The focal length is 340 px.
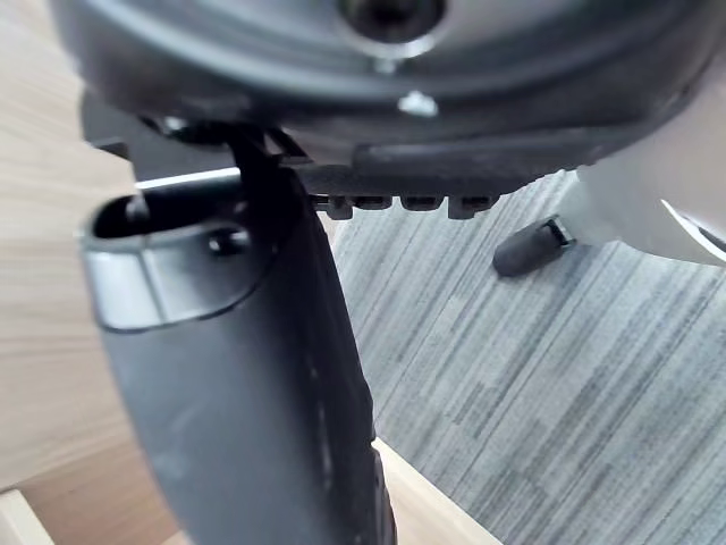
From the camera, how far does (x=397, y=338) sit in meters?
0.663

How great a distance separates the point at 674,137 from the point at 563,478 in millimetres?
608

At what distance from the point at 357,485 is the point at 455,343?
0.573 metres

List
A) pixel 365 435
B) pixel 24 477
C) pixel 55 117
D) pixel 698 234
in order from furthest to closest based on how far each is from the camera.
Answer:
pixel 24 477 → pixel 55 117 → pixel 698 234 → pixel 365 435

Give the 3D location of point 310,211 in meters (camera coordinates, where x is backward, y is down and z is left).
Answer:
(-0.066, -0.013, 0.012)

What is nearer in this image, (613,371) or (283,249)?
(283,249)

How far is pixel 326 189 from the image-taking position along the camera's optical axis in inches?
3.13

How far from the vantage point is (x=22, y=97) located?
0.722ft

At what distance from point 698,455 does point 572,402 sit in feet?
0.574

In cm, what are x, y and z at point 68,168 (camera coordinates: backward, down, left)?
(-26.0, -8.6, 23.4)

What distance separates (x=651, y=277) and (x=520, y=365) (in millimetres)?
233

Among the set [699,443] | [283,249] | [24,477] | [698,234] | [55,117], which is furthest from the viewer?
[699,443]

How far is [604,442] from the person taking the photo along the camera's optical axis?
0.531 metres

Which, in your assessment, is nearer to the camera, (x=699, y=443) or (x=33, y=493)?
(x=33, y=493)

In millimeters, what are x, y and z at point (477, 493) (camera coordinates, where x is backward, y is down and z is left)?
(-605, 378, -187)

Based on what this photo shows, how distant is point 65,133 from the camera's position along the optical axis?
250 millimetres

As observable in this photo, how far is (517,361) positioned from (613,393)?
0.140 m

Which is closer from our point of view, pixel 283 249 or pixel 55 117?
pixel 283 249

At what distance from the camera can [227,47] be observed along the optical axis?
41 millimetres

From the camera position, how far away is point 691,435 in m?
0.489

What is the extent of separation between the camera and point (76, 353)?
31.9 cm

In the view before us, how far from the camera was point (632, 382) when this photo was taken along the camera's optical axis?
0.518 meters

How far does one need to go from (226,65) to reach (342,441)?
0.210 feet
